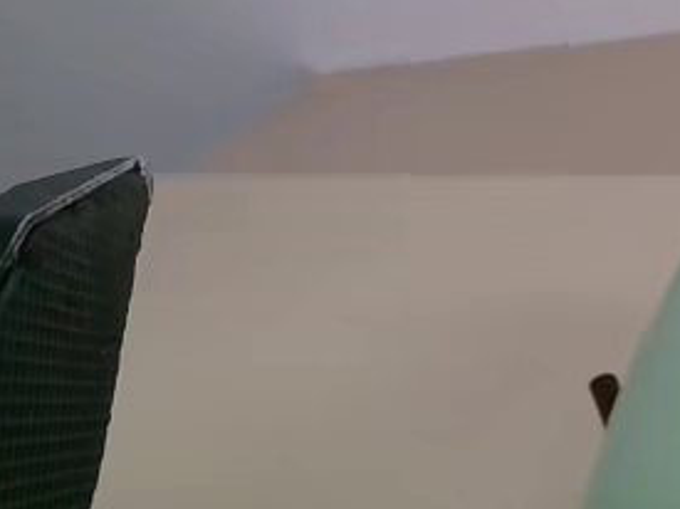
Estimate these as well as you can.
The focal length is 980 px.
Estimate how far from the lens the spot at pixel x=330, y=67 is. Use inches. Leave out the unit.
34.9
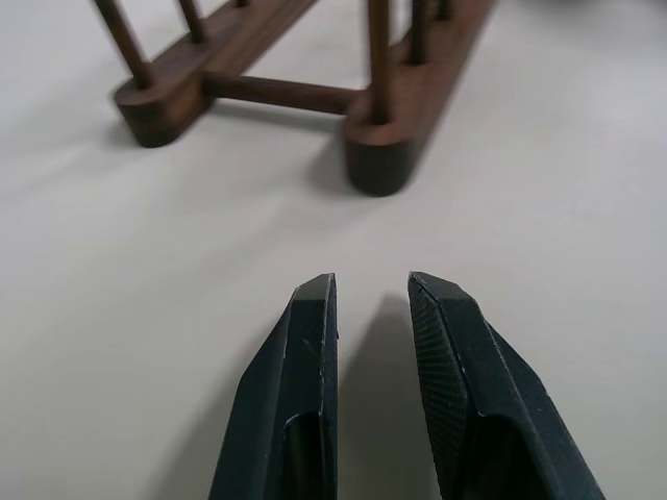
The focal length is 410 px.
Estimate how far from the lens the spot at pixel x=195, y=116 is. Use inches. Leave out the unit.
7.4
